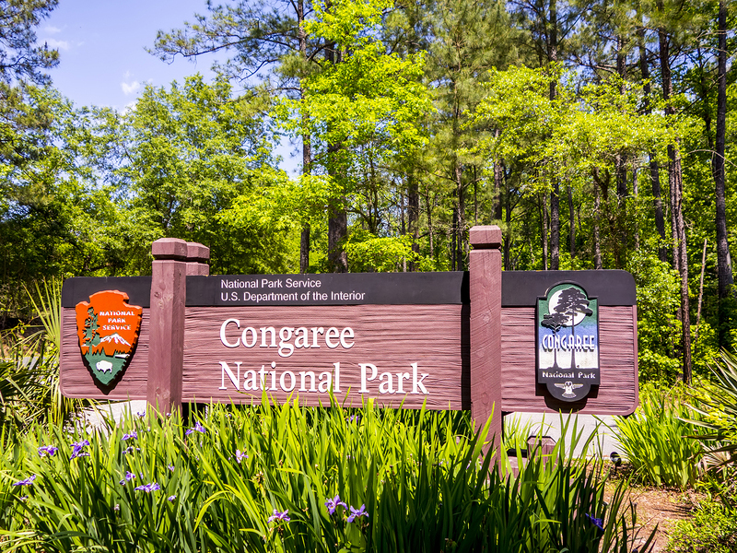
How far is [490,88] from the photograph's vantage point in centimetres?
1666

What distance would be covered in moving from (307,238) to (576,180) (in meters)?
9.00

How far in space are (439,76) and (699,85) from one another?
9.40 meters

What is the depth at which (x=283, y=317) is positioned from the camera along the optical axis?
134 inches

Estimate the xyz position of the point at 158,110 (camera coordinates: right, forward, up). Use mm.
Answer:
(-8276, 18531, 6566)

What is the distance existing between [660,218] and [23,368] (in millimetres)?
19452

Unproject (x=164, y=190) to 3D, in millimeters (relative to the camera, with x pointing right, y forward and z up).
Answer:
(-7603, 17484, 3209)

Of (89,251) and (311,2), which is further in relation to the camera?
(89,251)

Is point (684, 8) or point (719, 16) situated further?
point (719, 16)

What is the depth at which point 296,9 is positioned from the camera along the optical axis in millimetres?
16562

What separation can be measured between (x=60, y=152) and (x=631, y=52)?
81.0 feet

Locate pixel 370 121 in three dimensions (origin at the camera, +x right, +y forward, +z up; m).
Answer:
(0.05, 10.56, 3.49)

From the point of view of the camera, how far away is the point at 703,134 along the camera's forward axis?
17.9 m

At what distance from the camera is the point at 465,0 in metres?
16.8

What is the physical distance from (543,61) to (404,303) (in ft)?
75.4

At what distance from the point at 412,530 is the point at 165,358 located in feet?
7.90

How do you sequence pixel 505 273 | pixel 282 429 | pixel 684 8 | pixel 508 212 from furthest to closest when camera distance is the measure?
pixel 508 212 > pixel 684 8 > pixel 505 273 > pixel 282 429

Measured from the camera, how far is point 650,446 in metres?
3.52

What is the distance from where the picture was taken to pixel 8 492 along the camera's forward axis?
2139 millimetres

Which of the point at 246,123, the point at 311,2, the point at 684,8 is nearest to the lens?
the point at 684,8

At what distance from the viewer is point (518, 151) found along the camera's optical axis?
619 inches

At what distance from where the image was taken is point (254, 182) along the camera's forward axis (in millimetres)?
17469

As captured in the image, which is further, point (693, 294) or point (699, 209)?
point (699, 209)
